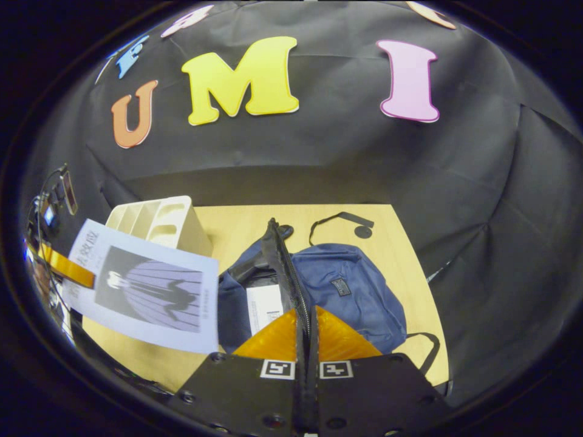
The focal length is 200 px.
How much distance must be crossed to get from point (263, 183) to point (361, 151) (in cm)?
34.4

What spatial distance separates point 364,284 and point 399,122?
50.1 centimetres

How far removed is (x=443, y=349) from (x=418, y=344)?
0.077 meters

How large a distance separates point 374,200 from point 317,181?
0.748ft

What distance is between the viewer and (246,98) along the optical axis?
480mm

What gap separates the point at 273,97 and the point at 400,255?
631mm

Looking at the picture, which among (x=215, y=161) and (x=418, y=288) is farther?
(x=215, y=161)

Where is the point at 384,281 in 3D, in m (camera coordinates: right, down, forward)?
(0.201, 0.151, 0.379)

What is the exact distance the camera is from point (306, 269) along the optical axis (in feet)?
1.522

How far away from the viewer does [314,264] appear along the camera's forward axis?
1.544 ft

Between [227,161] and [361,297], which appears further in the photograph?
[227,161]

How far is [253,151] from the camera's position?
0.601 m

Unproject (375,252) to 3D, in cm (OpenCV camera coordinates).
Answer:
(23.9, 10.7, 53.0)

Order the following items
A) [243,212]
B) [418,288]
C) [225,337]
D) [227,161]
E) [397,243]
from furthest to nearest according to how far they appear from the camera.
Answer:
1. [243,212]
2. [227,161]
3. [397,243]
4. [418,288]
5. [225,337]

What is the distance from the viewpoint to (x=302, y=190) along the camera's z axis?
694 mm

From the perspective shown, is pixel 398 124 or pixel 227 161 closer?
pixel 398 124

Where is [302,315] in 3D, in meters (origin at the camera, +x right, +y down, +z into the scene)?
(0.006, 0.070, 0.114)

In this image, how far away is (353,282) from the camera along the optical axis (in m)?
0.402

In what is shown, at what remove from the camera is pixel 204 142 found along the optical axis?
1.965 feet

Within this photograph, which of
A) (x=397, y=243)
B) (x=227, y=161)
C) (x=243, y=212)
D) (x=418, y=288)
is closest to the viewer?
(x=418, y=288)

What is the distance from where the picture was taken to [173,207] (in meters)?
0.466

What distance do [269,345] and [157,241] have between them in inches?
17.75

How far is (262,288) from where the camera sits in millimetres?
429
